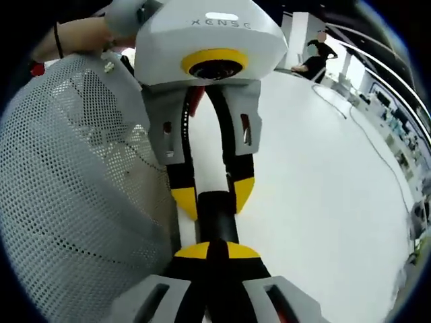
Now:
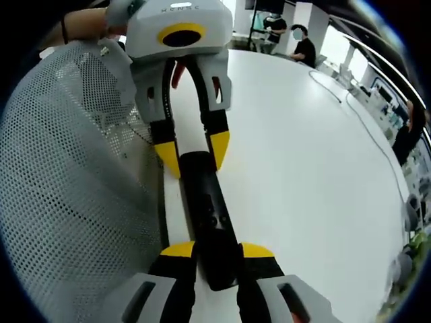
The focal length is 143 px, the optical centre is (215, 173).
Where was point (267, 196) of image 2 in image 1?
[286, 232]
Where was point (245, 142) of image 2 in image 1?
[261, 174]
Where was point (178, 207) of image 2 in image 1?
hidden
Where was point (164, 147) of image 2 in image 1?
[182, 192]
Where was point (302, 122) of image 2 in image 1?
[313, 145]
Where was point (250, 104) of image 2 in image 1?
[262, 129]
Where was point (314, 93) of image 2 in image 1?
[319, 109]
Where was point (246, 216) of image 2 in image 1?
[266, 254]
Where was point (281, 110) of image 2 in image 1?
[292, 133]
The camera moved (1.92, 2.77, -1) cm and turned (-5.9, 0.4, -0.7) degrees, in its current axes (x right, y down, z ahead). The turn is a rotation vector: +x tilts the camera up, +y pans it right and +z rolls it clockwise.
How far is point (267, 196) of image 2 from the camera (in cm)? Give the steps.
In image 1: (286, 232)
Lens distortion: too large to triangulate
Depth by eye: about 15.9 cm
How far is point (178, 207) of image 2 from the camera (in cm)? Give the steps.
In image 1: hidden, so can't triangulate
Depth by eye: about 14.7 cm
